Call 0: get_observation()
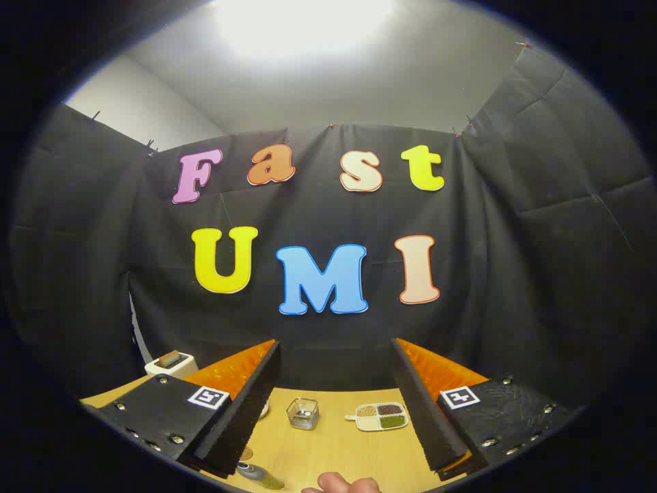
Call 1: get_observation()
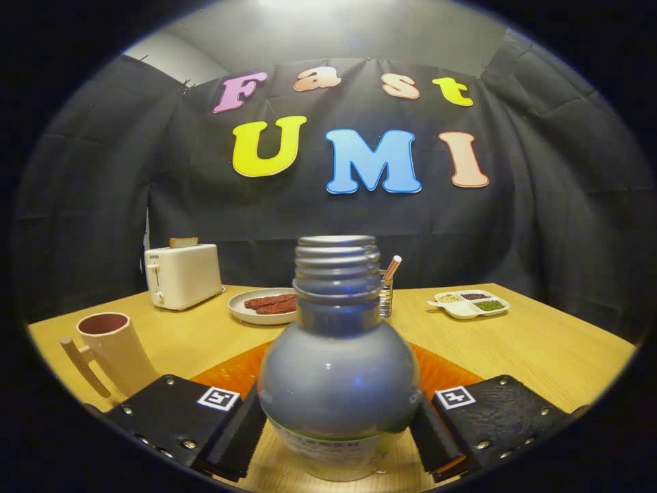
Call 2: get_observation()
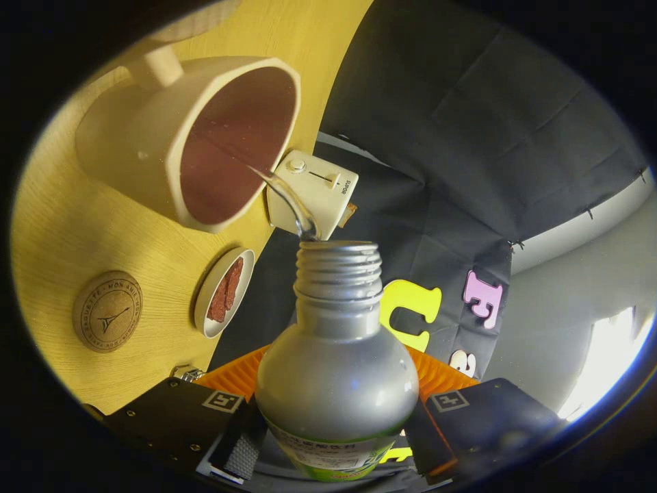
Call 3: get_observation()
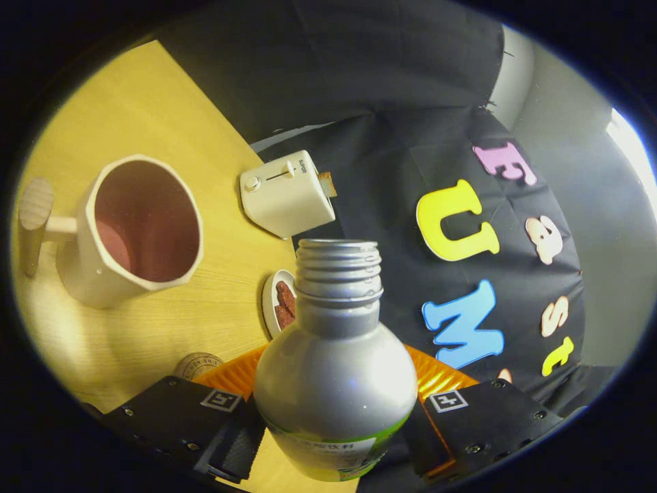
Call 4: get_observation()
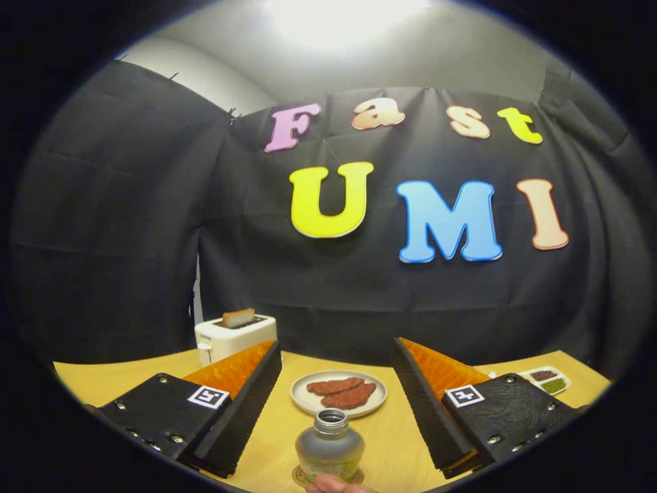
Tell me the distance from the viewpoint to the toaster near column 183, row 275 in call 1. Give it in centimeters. It's roughly 46.2cm from the lens.
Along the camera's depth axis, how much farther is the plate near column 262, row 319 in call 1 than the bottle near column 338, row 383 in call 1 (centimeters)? Just about 30.4cm.
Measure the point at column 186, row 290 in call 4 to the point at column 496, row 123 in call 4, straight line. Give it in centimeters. ~168.7cm
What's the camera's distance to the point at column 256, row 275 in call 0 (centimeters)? Maybe 84.3cm.
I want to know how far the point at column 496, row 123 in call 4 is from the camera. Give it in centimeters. 60.1cm, roughly.
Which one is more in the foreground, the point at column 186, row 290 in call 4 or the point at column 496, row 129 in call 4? Going with the point at column 496, row 129 in call 4.
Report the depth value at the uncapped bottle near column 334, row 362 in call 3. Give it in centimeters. 6.7cm, roughly.
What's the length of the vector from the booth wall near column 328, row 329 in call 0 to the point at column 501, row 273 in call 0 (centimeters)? That's roughly 70.1cm.
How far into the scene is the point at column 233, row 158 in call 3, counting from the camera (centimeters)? It's roughly 52.3cm from the lens.
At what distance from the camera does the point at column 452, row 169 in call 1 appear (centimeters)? Estimated at 69.3cm.
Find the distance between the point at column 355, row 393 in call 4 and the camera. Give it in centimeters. Maybe 33.3cm.
